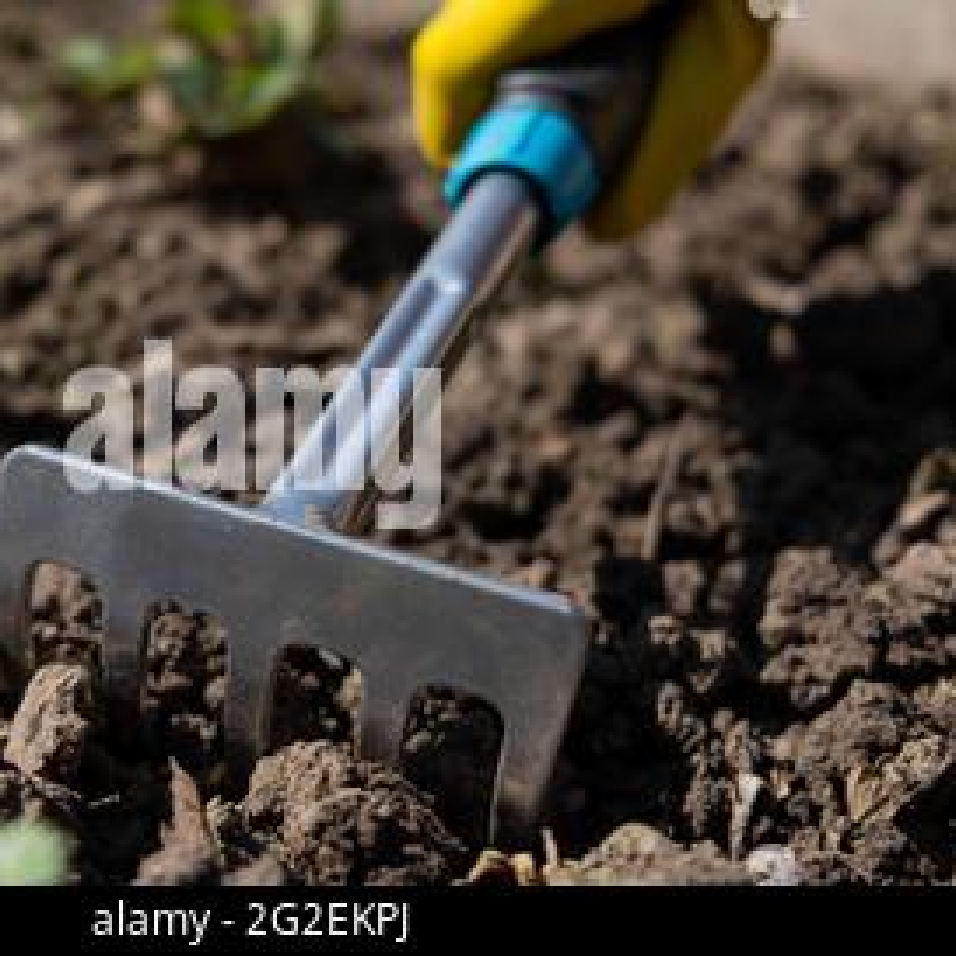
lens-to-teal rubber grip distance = 0.512 metres
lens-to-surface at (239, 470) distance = 0.529 metres
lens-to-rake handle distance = 0.498 metres
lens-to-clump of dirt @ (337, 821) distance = 0.423 metres
